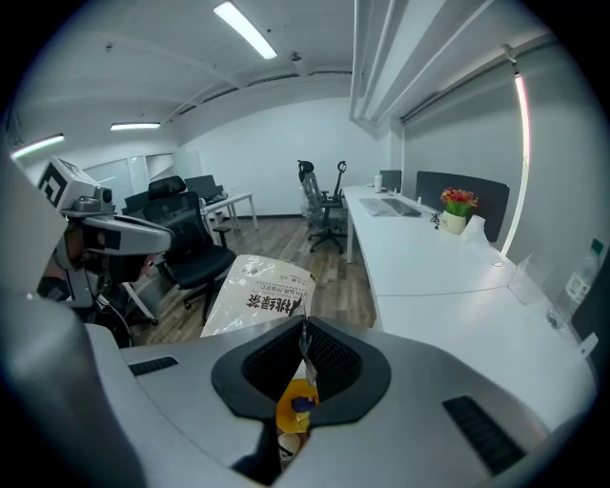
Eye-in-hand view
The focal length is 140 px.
> Is the spot at (252, 241) at a shallower depth than the spot at (358, 274)? Reply YES or NO.
NO.
> Compute the depth of the spot at (389, 184) in camera coordinates.
1.49 meters.
> Tell me how far it is between the spot at (252, 241) and the spot at (389, 184).
2.21 meters.
> I need to know if the spot at (213, 127) is closer than 6.4 meters to the camera. Reply YES or NO.
YES.
> how far is the spot at (213, 127) from the spot at (322, 189) in real life
3.17 meters.
> How far does the camera sit from the spot at (259, 206)?
3.36 meters.
> Where along the depth axis is the spot at (296, 139), counting from the camera?
2.50 meters.
> What distance separates the spot at (322, 189) from the camera?
2.87 meters.
